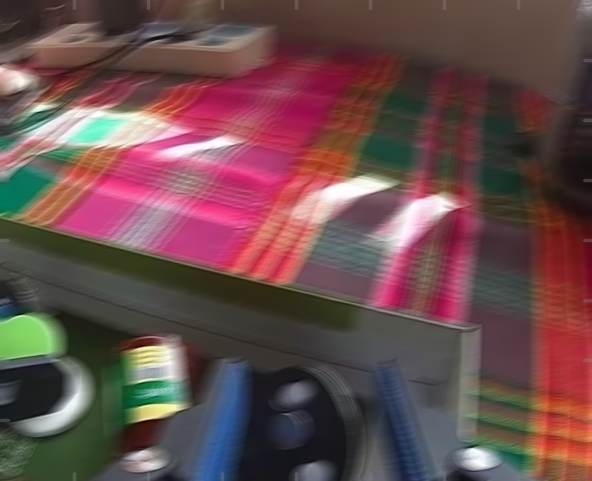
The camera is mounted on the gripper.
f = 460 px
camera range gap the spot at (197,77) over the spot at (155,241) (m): 0.152
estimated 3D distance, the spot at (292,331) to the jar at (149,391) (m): 0.057
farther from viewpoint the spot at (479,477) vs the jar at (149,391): jar at (149,391)
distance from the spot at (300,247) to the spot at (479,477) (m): 0.155
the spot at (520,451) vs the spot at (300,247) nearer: spot at (520,451)
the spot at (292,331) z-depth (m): 0.160
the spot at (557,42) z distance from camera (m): 0.349
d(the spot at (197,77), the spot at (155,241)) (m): 0.207
